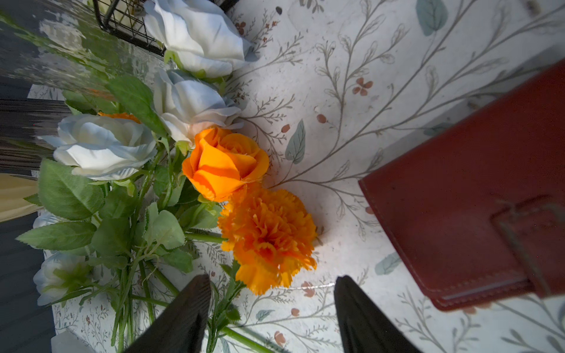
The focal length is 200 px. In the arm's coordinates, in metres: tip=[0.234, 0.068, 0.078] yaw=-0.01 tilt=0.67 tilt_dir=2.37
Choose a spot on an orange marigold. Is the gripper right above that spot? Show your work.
Orange marigold: at (268, 235)
Where the gripper would land: (303, 257)
Gap right in the picture ~ -0.021 m
Gap up in the picture ~ 0.012 m
Picture right, in the arm's axes = (cos(yaw), sin(yaw)) = (cos(-0.01), sin(-0.01)) = (1.000, -0.010)
Picture up, in the arm's axes = (-sin(yaw), cos(yaw)) = (0.010, 1.000)
Move = gap right * picture right + gap up * picture up = -0.021 * (1.000, -0.010) + 0.012 * (0.010, 1.000) = (-0.021, 0.012) m
Goal = tip + move = (0.234, 0.068) + (-0.021, 0.012) = (0.213, 0.080) m
Length of the move = sqrt((-0.021)**2 + 0.012**2) = 0.024 m
Lined up (within 0.02 m)? 0.024 >= 0.02, so no
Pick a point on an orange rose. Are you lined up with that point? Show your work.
Orange rose: at (225, 161)
Where the gripper would land: (303, 257)
Gap right in the picture ~ -0.054 m
Gap up in the picture ~ 0.056 m
Picture right, in the arm's axes = (cos(yaw), sin(yaw)) = (cos(-0.01), sin(-0.01)) = (1.000, -0.010)
Picture up, in the arm's axes = (-sin(yaw), cos(yaw)) = (0.010, 1.000)
Move = gap right * picture right + gap up * picture up = -0.054 * (1.000, -0.010) + 0.056 * (0.010, 1.000) = (-0.053, 0.057) m
Goal = tip + move = (0.234, 0.068) + (-0.053, 0.057) = (0.181, 0.125) m
Length of the move = sqrt((-0.053)**2 + 0.057**2) = 0.078 m
Lined up (within 0.02 m)? 0.078 >= 0.02, so no
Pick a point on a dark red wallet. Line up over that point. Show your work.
Dark red wallet: at (474, 198)
Where the gripper would land: (303, 257)
Gap right in the picture ~ 0.082 m
Gap up in the picture ~ 0.040 m
Picture right, in the arm's axes = (cos(yaw), sin(yaw)) = (cos(-0.01), sin(-0.01)) = (1.000, -0.010)
Picture up, in the arm's axes = (-sin(yaw), cos(yaw)) = (0.010, 1.000)
Move = gap right * picture right + gap up * picture up = 0.082 * (1.000, -0.010) + 0.040 * (0.010, 1.000) = (0.082, 0.039) m
Goal = tip + move = (0.234, 0.068) + (0.082, 0.039) = (0.316, 0.107) m
Length of the move = sqrt(0.082**2 + 0.039**2) = 0.091 m
Lined up to begin with (within 0.02 m)? 0.091 >= 0.02, so no
